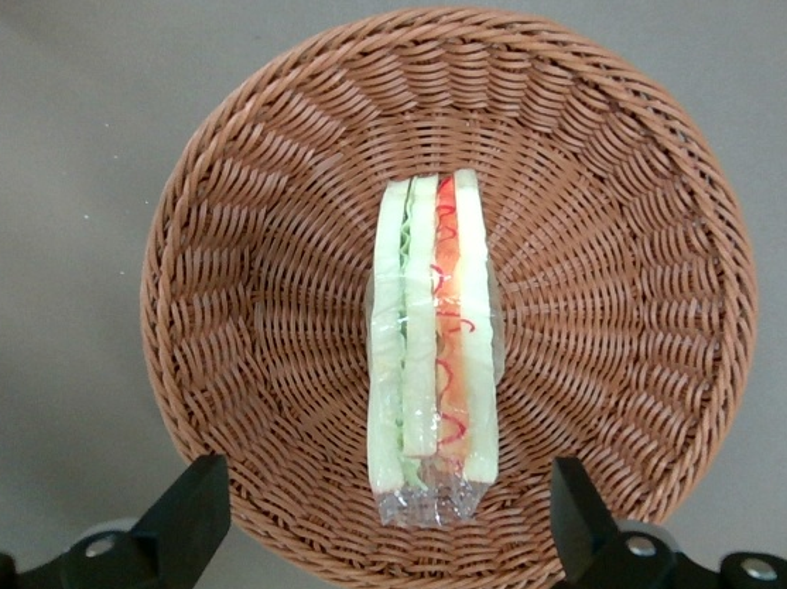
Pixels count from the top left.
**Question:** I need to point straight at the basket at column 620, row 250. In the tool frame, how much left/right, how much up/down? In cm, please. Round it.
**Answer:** 11 cm to the right, 5 cm up

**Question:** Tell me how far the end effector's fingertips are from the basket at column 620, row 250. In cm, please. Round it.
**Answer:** 19 cm

